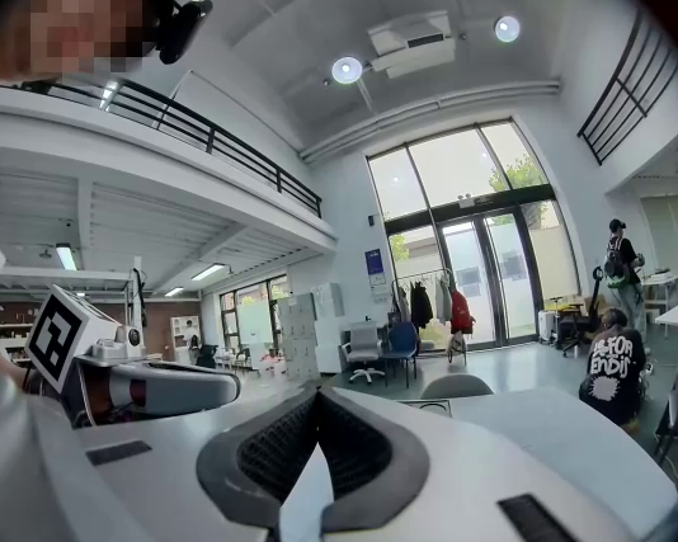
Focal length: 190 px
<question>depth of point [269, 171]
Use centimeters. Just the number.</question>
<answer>305.6</answer>
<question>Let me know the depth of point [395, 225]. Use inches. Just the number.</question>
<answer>153.5</answer>
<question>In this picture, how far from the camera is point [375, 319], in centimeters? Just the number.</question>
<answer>353.4</answer>
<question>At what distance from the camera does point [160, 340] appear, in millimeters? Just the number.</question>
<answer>4037</answer>
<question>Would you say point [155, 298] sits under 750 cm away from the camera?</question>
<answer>yes</answer>
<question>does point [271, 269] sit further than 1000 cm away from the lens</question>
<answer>no</answer>
